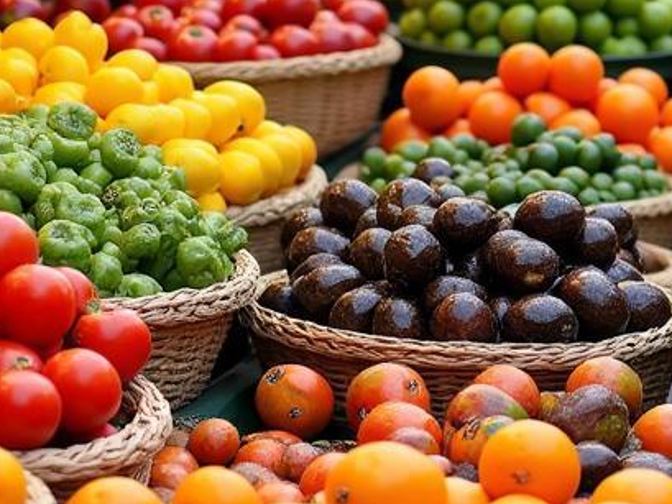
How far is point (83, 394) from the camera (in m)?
2.928
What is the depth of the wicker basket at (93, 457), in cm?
292.0
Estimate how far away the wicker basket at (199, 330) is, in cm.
357.6
